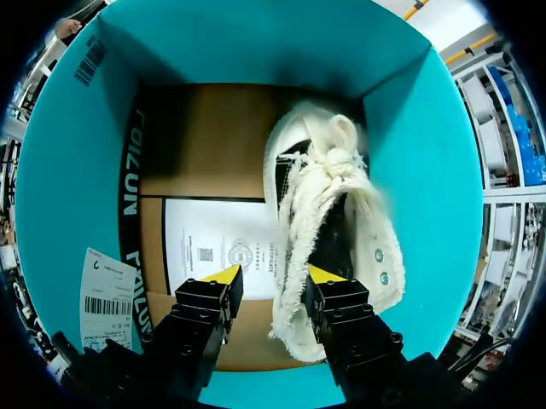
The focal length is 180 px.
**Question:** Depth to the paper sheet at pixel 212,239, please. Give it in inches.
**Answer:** 6.9 inches

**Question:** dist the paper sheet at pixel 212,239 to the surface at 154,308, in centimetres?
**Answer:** 12.7 centimetres

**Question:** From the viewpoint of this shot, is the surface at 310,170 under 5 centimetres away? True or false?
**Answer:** False

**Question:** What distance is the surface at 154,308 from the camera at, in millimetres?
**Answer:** 158 millimetres

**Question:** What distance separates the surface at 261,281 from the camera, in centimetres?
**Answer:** 18.2 centimetres

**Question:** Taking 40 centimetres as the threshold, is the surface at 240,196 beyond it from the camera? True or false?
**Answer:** False

